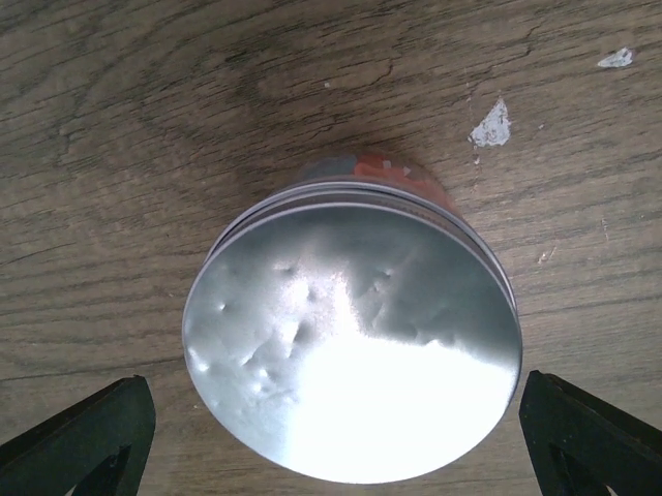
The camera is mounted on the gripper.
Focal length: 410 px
gripper advance to level with the metal lid near <353, 340>:
0.6 cm
the metal lid near <353, 340> in-plane gripper correction:
Right by 0.4 cm / up by 1.2 cm
